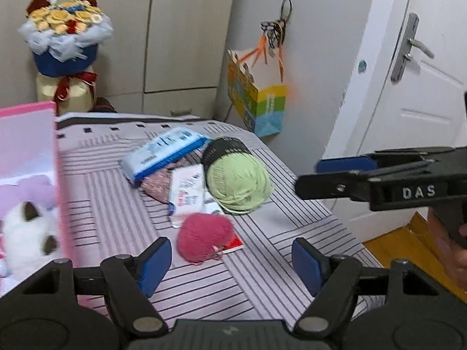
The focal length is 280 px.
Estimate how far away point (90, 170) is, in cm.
39.4
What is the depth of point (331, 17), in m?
0.654
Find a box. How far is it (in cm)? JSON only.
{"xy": [256, 89], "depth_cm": 78.2}
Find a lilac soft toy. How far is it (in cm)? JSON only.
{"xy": [37, 190], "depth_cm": 29.1}
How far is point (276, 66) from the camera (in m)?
0.837
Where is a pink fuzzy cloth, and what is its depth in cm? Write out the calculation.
Location: (203, 236)
Opposite edges: (177, 236), (232, 240)
Size in pixels = sqrt((232 - 177)^2 + (240 - 236)^2) = 55 px
Physical size: about 6.1 cm
Depth = focal length * physical size / size in pixels = 280 * 6.1 / 55 = 31.1 cm
